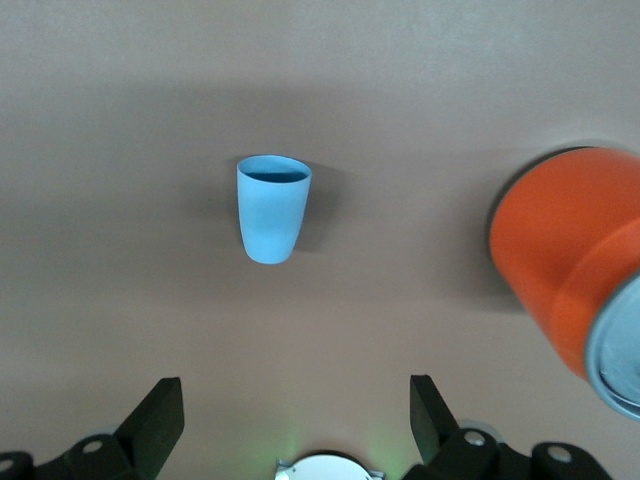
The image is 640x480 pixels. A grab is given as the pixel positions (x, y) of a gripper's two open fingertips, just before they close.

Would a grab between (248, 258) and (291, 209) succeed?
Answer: No

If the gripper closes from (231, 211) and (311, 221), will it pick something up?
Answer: Yes

